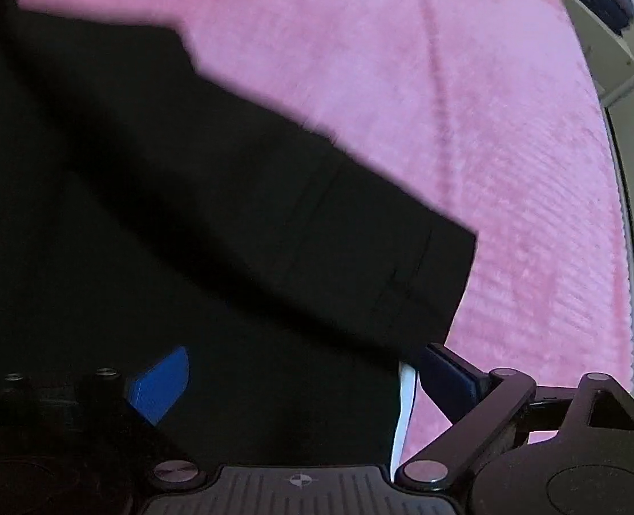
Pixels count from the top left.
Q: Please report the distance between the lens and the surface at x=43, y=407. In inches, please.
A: Maybe 2.9 inches.
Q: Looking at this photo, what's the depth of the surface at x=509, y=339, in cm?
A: The depth is 29.3 centimetres.
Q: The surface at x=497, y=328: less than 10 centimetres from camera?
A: nope
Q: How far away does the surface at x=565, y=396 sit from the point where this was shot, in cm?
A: Roughly 8.1 centimetres from the viewpoint.
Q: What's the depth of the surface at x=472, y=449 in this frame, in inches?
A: That's 2.5 inches.
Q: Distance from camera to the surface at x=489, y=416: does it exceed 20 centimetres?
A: nope
